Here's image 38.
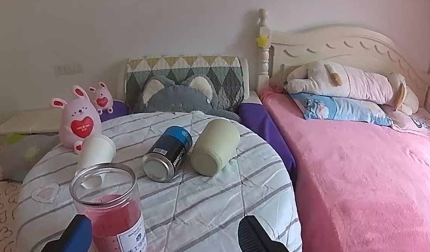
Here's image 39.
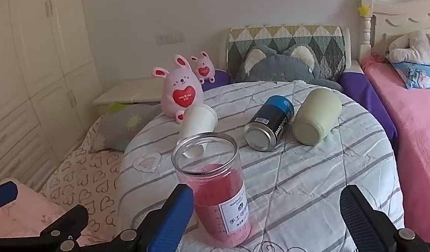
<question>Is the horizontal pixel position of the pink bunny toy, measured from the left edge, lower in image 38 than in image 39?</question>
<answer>Yes</answer>
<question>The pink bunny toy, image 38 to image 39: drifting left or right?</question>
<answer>Right</answer>
